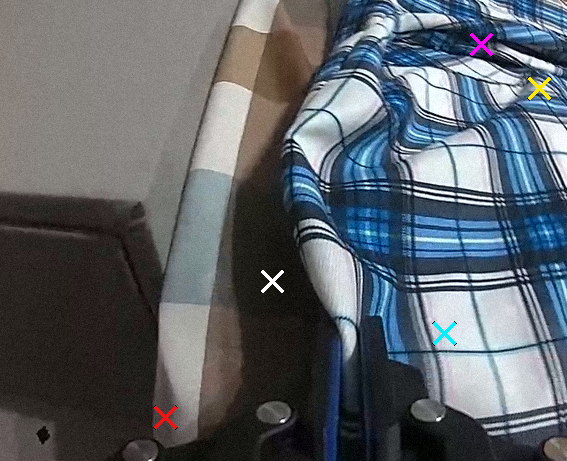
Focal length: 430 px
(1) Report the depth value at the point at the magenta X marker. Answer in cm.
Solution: 28.4 centimetres
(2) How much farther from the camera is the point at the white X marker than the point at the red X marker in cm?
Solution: 3.0 centimetres
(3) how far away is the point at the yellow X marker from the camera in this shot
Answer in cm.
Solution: 22.9 centimetres
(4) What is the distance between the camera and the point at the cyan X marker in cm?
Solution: 13.3 centimetres
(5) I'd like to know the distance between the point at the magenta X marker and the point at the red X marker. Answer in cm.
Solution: 32.1 centimetres
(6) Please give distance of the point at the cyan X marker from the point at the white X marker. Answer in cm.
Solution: 6.3 centimetres
